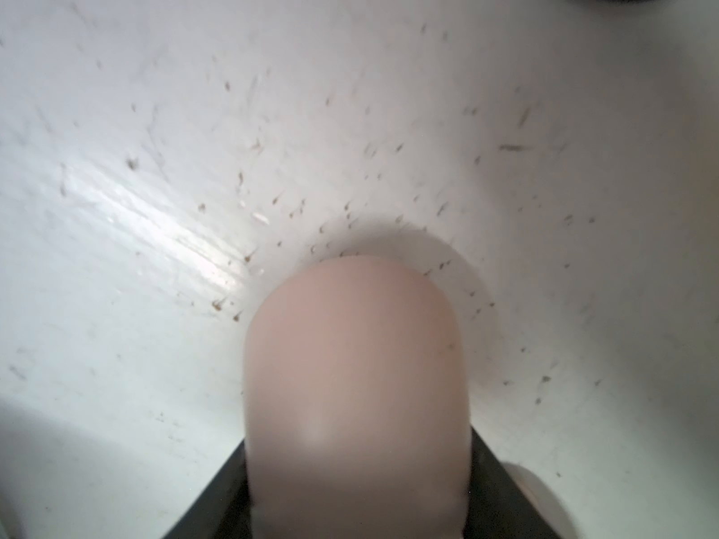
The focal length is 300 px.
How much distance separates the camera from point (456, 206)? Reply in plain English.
Point (456, 206) sits about 97 mm away.
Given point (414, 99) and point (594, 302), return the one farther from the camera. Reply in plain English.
Point (594, 302) is further away.
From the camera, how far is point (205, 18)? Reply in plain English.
About 74 mm from the camera.
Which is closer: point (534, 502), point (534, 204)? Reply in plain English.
That would be point (534, 204).
